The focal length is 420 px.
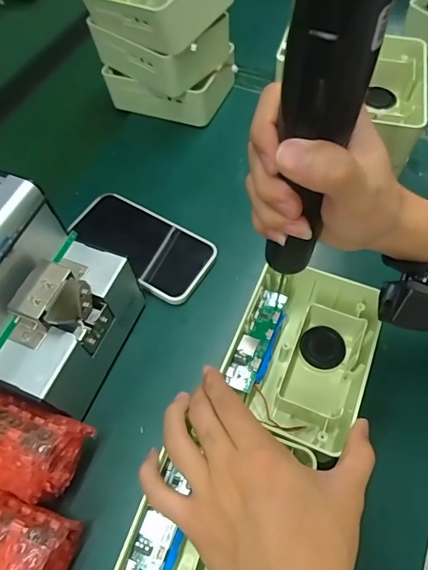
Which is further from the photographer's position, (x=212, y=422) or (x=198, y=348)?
(x=198, y=348)

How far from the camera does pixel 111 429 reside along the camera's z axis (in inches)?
13.79

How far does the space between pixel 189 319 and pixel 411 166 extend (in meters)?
0.310

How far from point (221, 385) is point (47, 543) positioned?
0.146 m

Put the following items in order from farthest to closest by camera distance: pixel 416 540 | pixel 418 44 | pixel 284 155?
pixel 418 44 > pixel 416 540 > pixel 284 155

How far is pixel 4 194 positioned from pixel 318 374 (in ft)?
0.927

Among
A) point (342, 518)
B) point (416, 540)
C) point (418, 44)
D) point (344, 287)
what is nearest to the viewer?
point (342, 518)

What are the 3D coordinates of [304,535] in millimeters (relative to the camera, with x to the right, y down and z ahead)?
(51, 140, 236)

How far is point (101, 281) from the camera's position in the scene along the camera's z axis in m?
0.328

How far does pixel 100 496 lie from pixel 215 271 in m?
0.219

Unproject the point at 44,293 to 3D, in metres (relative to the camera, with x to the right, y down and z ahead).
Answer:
(-0.120, 0.006, 0.297)

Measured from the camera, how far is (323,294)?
1.257 ft

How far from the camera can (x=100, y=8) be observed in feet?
1.483

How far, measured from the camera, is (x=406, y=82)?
17.51 inches

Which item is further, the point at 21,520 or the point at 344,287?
the point at 344,287

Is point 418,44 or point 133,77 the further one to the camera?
point 133,77

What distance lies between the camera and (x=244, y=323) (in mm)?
353

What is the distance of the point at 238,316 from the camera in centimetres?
39.7

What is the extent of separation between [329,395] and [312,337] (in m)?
0.051

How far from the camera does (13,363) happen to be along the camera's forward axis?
0.970ft

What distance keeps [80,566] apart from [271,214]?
0.939ft

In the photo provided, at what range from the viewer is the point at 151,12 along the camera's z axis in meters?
0.401

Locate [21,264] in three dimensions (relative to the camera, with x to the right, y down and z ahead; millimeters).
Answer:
(-143, -15, 313)
